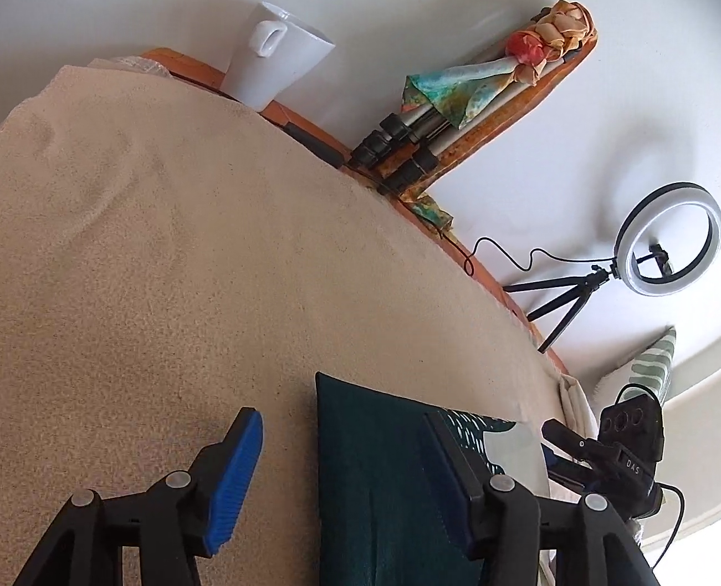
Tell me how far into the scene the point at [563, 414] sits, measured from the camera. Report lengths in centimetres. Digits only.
51.8
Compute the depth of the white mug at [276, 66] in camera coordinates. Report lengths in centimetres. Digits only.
24.4
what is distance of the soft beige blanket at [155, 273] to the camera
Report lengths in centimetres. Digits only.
13.0
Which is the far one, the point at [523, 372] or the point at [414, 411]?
point at [523, 372]
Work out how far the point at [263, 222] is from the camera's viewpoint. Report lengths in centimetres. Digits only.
19.8
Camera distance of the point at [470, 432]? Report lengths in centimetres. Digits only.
17.2
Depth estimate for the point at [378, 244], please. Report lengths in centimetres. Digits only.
28.8
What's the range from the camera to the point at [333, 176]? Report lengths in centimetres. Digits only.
29.8
